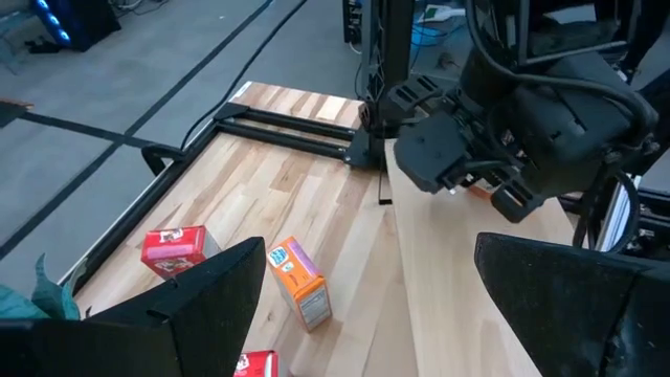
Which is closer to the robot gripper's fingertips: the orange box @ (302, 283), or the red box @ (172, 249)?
The orange box
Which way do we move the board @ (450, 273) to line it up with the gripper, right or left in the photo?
Left
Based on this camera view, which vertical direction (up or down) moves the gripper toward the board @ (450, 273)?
Down
